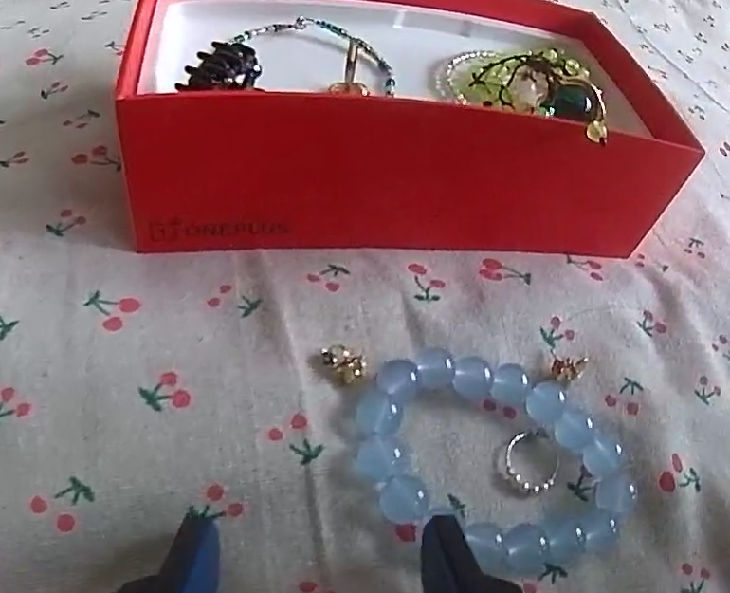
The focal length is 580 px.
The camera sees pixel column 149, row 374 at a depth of 0.135 m.
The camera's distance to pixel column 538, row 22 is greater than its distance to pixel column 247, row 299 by 0.060 m.
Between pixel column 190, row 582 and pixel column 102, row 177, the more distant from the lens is pixel column 102, row 177.
